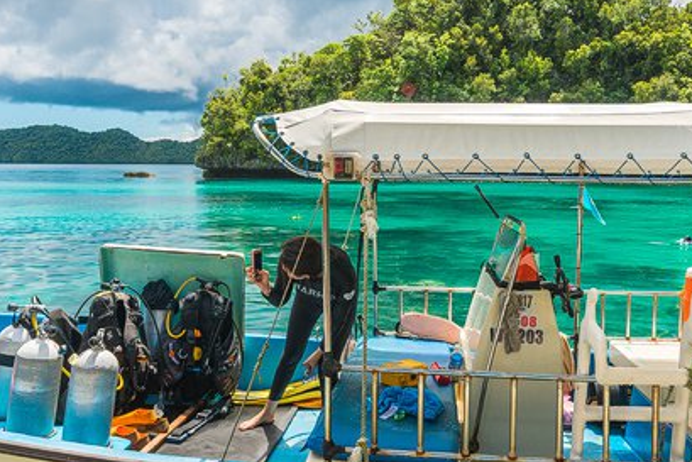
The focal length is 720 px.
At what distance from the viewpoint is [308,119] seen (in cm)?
351

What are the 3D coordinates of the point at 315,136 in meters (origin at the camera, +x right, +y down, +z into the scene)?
(-0.12, -0.43, 3.26)

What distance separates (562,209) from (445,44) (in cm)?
2960

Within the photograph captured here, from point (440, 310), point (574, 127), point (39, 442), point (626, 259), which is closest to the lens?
point (574, 127)

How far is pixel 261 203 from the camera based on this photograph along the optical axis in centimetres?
4477

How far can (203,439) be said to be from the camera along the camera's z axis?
4489mm

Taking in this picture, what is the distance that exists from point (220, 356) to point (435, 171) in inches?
78.6

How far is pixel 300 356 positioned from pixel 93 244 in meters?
22.5

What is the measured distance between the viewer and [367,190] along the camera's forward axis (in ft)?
12.0

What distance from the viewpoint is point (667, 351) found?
520cm

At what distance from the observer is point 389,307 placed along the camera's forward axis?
41.7 feet

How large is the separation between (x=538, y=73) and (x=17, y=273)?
44877mm

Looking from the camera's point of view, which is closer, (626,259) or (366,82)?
(626,259)

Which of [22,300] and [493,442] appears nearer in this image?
[493,442]

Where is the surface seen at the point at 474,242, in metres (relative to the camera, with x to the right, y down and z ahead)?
(4.18, 0.36, 22.77)

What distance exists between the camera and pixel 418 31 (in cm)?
5803

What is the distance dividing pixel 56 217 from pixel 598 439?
36.4 metres

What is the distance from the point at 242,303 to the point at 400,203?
107 feet

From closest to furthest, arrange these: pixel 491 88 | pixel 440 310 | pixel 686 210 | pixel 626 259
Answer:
pixel 440 310 < pixel 626 259 < pixel 686 210 < pixel 491 88

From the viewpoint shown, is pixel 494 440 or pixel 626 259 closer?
pixel 494 440

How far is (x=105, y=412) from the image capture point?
4.10 metres

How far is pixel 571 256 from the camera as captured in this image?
17.9 meters

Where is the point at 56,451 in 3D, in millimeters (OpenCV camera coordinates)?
(-1455, 1117, 3809)
